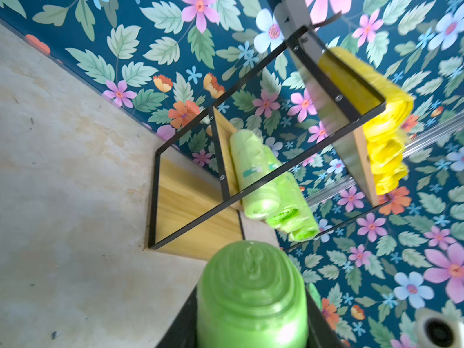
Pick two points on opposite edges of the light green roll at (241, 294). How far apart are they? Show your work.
Physical size: about 4.0 cm
Opposite edges: (197, 294), (305, 294)
Size in pixels = 305 - 197 = 108 px
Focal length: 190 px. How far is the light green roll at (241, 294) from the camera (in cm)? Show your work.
Distance = focal length * physical size / size in pixels = 190 * 4.0 / 108 = 7.0 cm
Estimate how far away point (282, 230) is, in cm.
35.4
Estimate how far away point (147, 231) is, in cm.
33.0
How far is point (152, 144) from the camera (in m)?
0.445
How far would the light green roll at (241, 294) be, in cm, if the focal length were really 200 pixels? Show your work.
Distance = focal length * physical size / size in pixels = 200 * 4.0 / 108 = 7.4 cm
